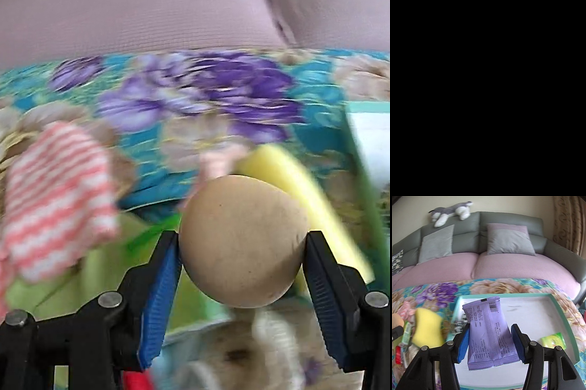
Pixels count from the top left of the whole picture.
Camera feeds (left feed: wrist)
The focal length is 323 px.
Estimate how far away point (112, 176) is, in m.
0.253
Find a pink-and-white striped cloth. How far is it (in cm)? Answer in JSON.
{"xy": [57, 211], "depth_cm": 18.5}
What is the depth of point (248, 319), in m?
0.155
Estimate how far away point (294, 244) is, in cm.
10.9
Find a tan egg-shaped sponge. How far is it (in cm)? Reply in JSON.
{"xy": [244, 240], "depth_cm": 10.9}
